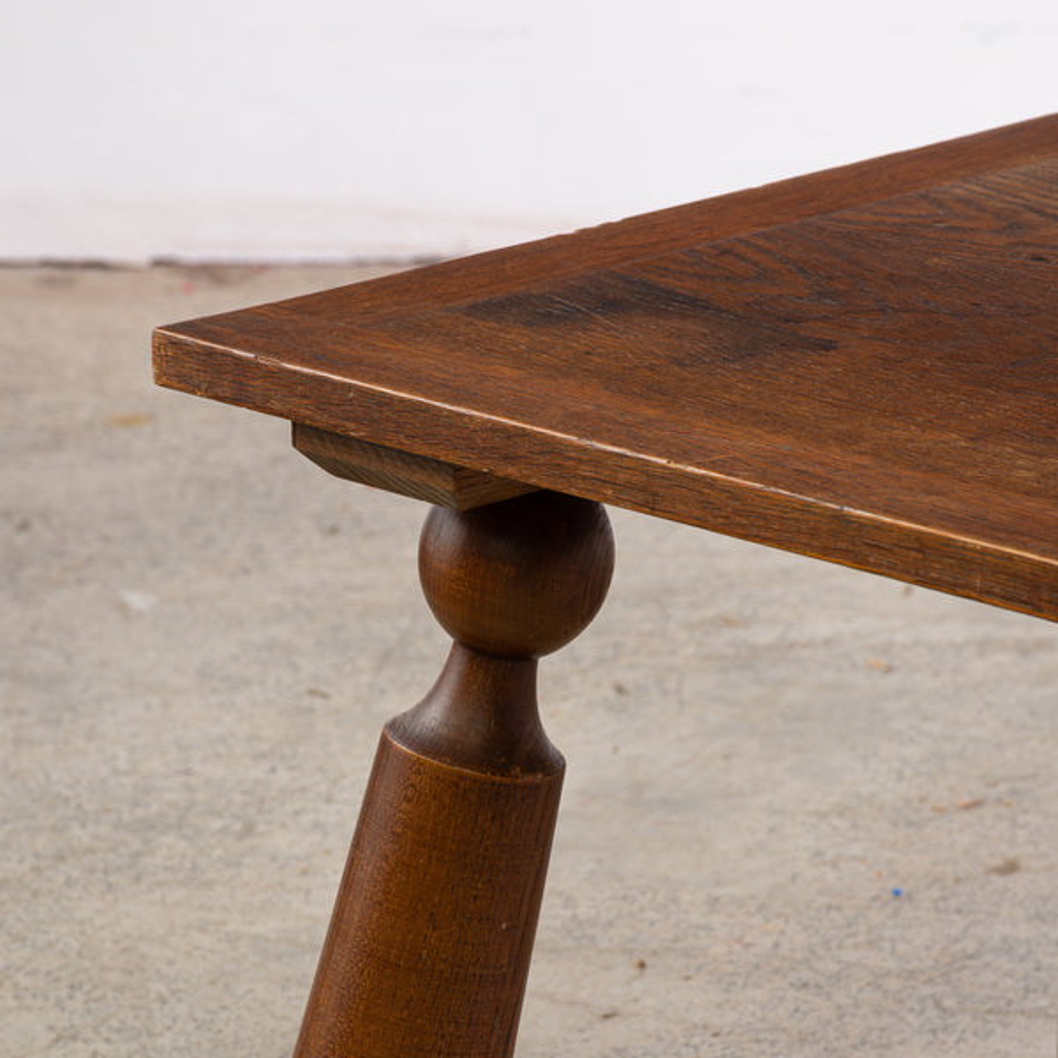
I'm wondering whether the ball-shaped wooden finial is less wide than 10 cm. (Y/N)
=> Y
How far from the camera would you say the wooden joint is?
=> Around 88.5 cm
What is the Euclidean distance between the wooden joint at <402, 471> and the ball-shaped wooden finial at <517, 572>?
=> Around 9.7 cm
